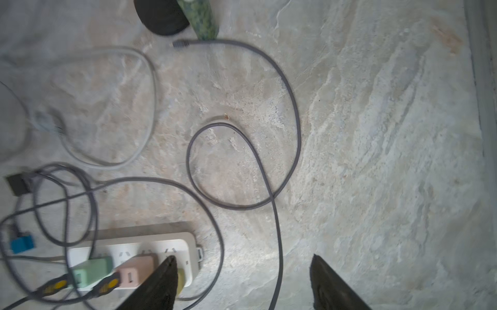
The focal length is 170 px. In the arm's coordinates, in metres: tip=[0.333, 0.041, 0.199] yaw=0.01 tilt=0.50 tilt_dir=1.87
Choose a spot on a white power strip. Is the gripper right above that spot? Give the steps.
White power strip: at (176, 244)
Going straight down, the gripper lands at: (259, 199)
Error right in the picture ≈ -0.128 m
Error up in the picture ≈ -0.067 m
Picture right, in the arm's axes = (cos(yaw), sin(yaw)) = (cos(0.01), sin(0.01)) = (1.000, 0.010)
Picture up, in the arm's axes = (-sin(yaw), cos(yaw)) = (-0.010, 1.000)
Move = error right · picture right + error up · picture up = -0.128 · (1.000, 0.010) + (-0.067) · (-0.010, 1.000) = (-0.127, -0.068) m
New position = tip + move = (0.333, 0.041) + (-0.127, -0.068) = (0.206, -0.027) m
Distance to move = √((-0.127)² + (-0.068)²) = 0.144 m
Lined up (within 0.02 m)? 0.144 ≥ 0.02, so no
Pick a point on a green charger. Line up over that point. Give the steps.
Green charger: at (94, 269)
Going straight down, the gripper lands at: (259, 199)
Error right in the picture ≈ -0.250 m
Error up in the picture ≈ -0.102 m
Picture right, in the arm's axes = (cos(yaw), sin(yaw)) = (cos(0.01), sin(0.01)) = (1.000, 0.010)
Picture up, in the arm's axes = (-sin(yaw), cos(yaw)) = (-0.010, 1.000)
Move = error right · picture right + error up · picture up = -0.250 · (1.000, 0.010) + (-0.102) · (-0.010, 1.000) = (-0.249, -0.104) m
New position = tip + move = (0.333, 0.041) + (-0.249, -0.104) = (0.084, -0.063) m
Distance to move = √((-0.249)² + (-0.104)²) = 0.270 m
Lined up before the move (within 0.02 m)? 0.270 ≥ 0.02, so no
